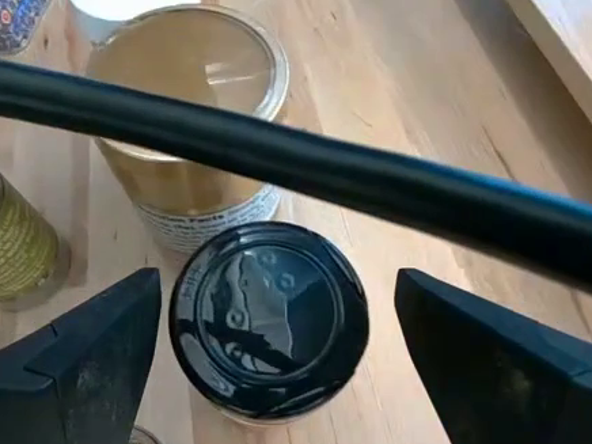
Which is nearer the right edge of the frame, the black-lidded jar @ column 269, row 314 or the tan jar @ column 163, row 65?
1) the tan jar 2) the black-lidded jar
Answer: 2) the black-lidded jar
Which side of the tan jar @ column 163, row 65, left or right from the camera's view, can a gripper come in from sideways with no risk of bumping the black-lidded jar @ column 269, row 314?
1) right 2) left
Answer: 2) left
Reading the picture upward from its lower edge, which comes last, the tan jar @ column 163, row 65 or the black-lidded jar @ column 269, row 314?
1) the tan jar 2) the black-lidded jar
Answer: 1) the tan jar
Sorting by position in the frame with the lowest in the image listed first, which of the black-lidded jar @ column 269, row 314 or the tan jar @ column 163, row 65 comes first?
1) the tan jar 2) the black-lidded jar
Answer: 2) the black-lidded jar
